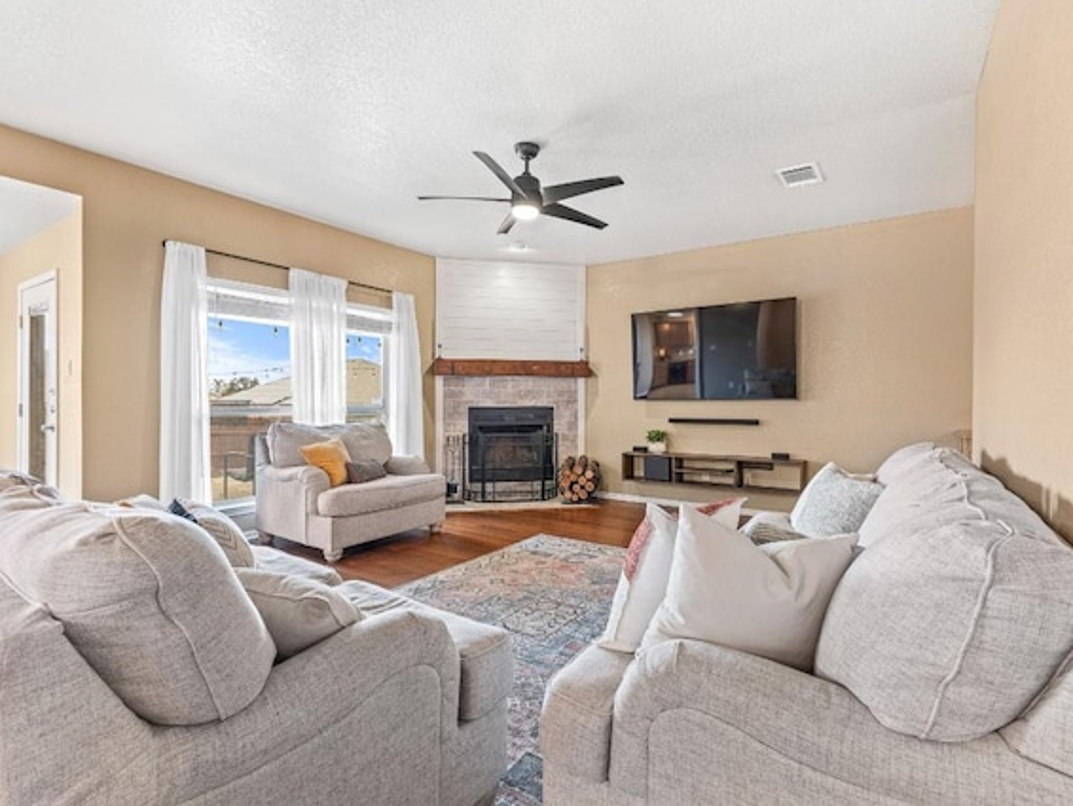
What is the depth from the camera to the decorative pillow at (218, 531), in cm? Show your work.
Edges: (175, 498), (254, 566)
Physical size parallel to the image plane ≈ 30.0 cm
Size in the image = √((254 − 175)² + (566 − 498)²) = 104 px
Focal length ≈ 560 px
Distance from the camera = focal length × physical size / size in the image = 560 × 30.0 / 104 = 161.5 cm
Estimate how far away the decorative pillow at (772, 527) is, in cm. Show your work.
Edges: (740, 529), (804, 538)
Physical size parallel to the image plane ≈ 21.6 cm
Size in the image = √((804 − 740)² + (538 − 529)²) = 65 px
Distance from the camera = focal length × physical size / size in the image = 560 × 21.6 / 65 = 186.1 cm
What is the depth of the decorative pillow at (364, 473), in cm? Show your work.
Edges: (347, 473), (386, 469)
Physical size parallel to the image plane ≈ 30.3 cm
Size in the image = √((386 − 347)² + (473 − 469)²) = 39 px
Distance from the camera = focal length × physical size / size in the image = 560 × 30.3 / 39 = 435.1 cm
